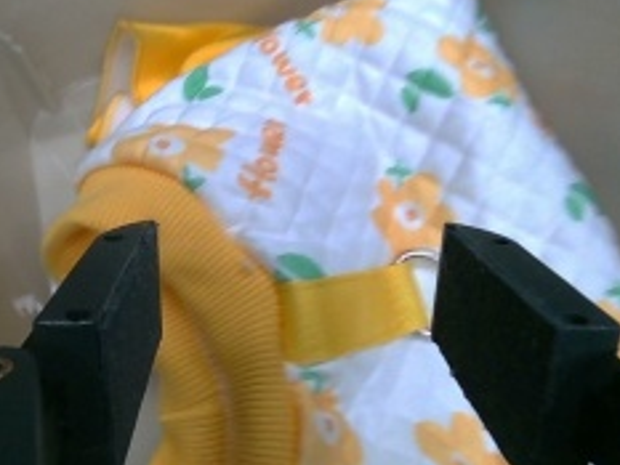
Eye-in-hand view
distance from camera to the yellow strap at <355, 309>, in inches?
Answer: 5.8 inches
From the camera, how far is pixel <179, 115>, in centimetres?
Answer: 16.0 centimetres
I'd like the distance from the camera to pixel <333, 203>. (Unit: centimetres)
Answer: 15.6 centimetres
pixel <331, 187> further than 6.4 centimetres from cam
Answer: Yep
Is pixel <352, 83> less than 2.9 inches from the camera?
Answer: Nope
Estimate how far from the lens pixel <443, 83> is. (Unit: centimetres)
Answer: 17.4 centimetres
